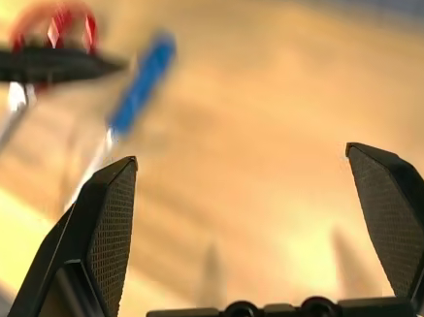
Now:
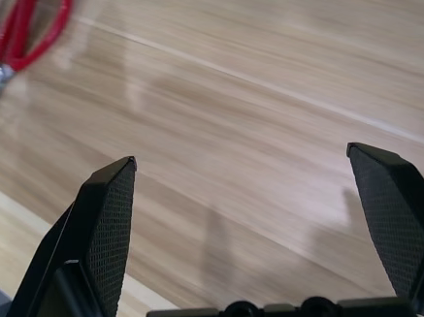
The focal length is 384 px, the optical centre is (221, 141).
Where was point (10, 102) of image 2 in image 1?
[31, 124]
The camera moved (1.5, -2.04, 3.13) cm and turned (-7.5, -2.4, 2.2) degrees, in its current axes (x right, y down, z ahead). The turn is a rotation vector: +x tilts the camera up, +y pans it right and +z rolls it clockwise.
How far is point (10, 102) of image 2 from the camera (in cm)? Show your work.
Match in image 1: (31, 124)
Lens distortion: small
Without the rotation = (31, 124) rotated by (7.5, 2.4, -2.2) degrees = (47, 81)
Disparity in x = 47 - 10 = 37 px
Pixels from centre = 47 - 221 = -174 px
Depth = (focal length × move right - pixels from centre × move ahead) / disparity = (384 × 1.5 - (-174) × 3.13) / 37 = (576 - (-544.62)) / 37 = 1120.62 / 37 = 30.3 cm
